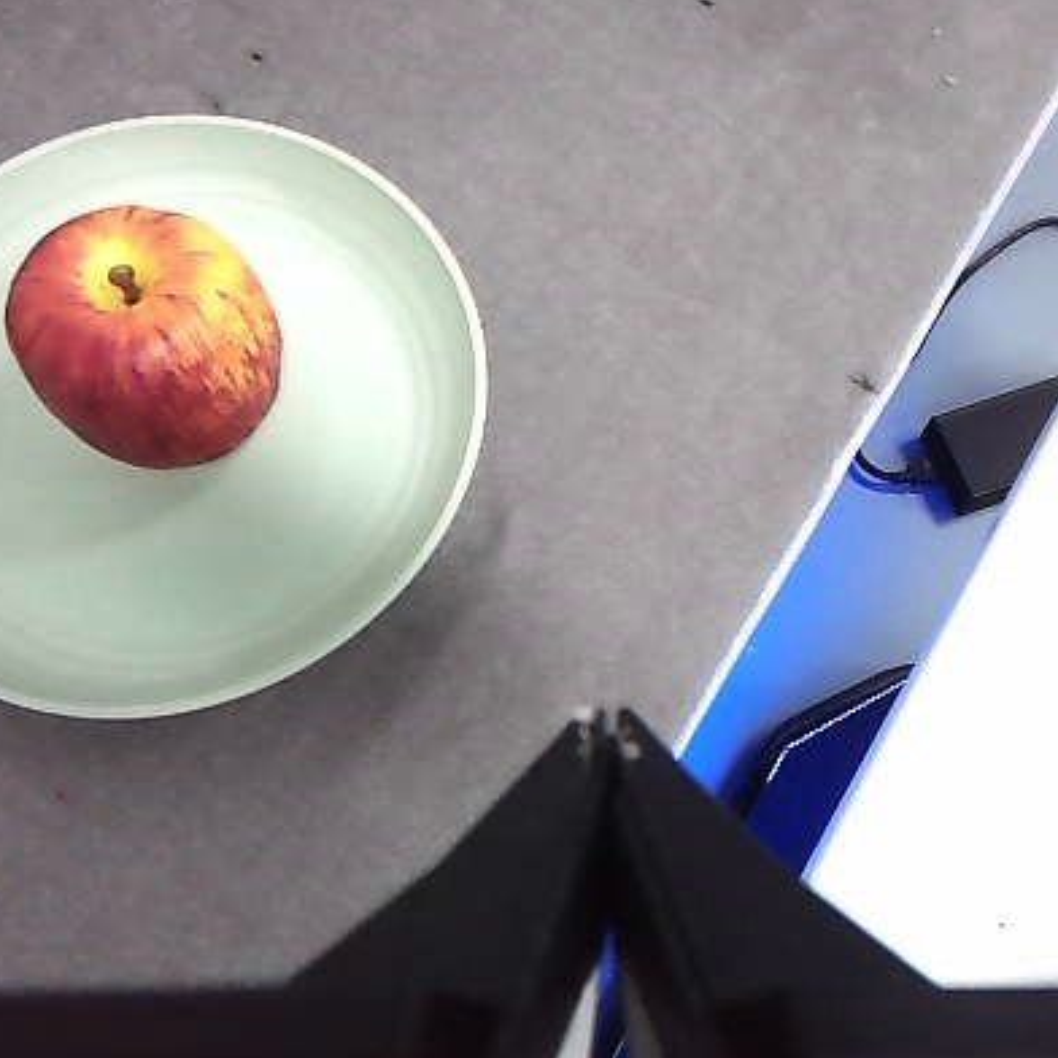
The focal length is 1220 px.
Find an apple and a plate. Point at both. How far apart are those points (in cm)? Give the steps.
Apple: pixel (147, 336), depth: about 33.5 cm
Plate: pixel (44, 584), depth: about 37.7 cm
Difference in the image plane: about 8.5 cm
Depth difference = 37.7 - 33.5 = 4.2 cm
Straight-line distance = sqrt(difference in the image plane^2 + depth difference^2) = sqrt(8.5^2 + 4.2^2) = 9.5 cm
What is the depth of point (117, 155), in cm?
41.1
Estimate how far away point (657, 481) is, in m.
0.395
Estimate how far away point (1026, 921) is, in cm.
34.9
